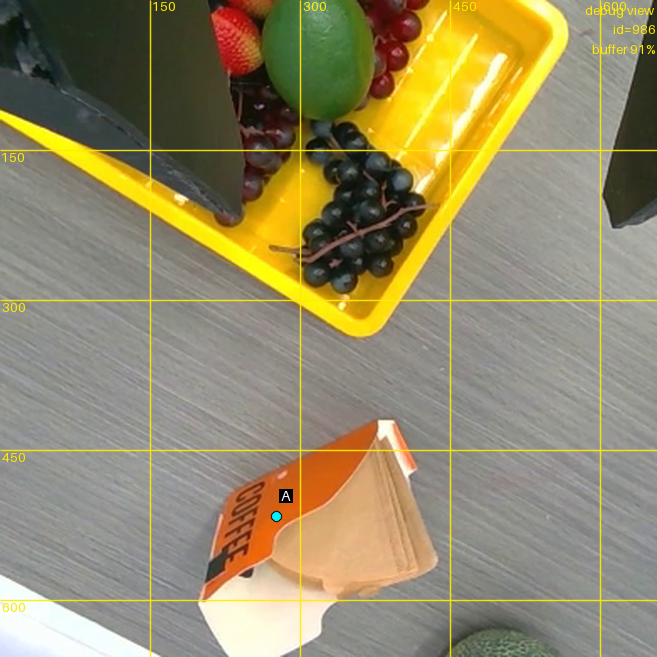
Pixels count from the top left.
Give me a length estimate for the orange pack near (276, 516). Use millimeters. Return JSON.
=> {"estimate_mm": 153}
